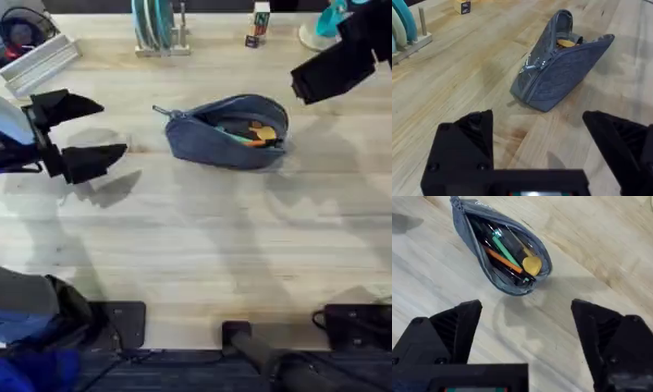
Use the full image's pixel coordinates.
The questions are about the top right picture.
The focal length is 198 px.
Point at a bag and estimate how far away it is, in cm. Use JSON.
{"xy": [560, 73], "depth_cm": 31.3}
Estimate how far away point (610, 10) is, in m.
0.674
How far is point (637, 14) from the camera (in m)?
0.685
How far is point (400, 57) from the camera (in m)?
0.362
